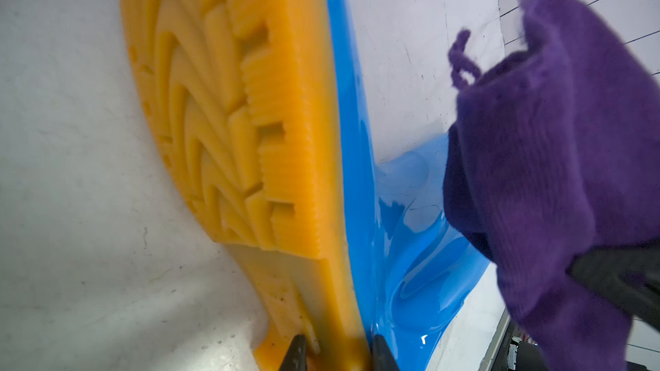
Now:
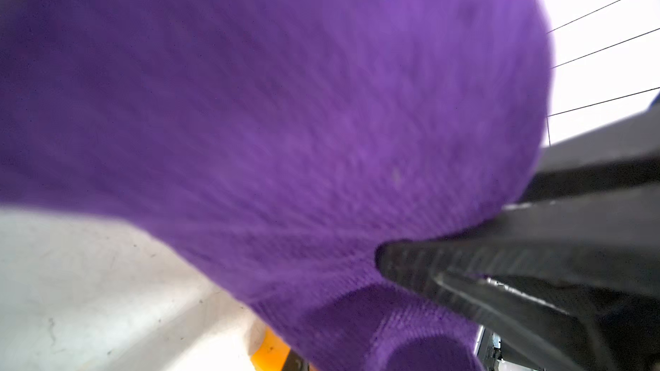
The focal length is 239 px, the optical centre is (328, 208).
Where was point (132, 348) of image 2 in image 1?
[196, 267]
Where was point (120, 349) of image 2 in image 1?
[187, 265]
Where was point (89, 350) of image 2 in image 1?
[167, 259]
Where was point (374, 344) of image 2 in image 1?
moved
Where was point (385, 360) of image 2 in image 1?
moved
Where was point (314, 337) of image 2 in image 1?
moved
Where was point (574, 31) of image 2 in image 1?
hidden
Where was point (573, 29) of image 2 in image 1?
hidden
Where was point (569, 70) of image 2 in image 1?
hidden
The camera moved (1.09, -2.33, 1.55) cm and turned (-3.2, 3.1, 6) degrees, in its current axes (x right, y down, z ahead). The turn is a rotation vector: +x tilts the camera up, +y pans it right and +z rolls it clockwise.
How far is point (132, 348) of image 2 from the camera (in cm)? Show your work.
In image 1: (196, 267)
Lens distortion: small, but non-square pixels can throw off triangulation
Depth by eye ≈ 8.7 cm
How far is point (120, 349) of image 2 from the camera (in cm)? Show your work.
In image 1: (187, 265)
Lens distortion: small, but non-square pixels can throw off triangulation
Depth by eye ≈ 8.5 cm
